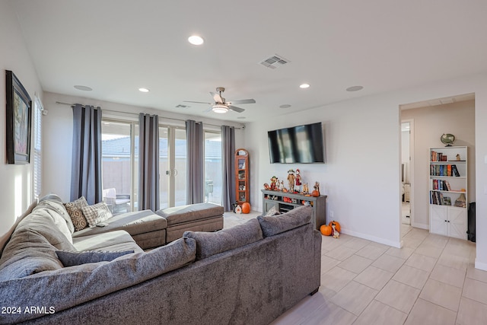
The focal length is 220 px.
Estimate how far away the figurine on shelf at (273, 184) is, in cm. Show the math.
Edge pixels: (273, 176), (273, 190)
Real size ≈ 34.0 cm
Apparent size = 190 - 176 = 14 px
Distance = focal length * real size / apparent size = 220 * 34.0 / 14 = 534.3 cm
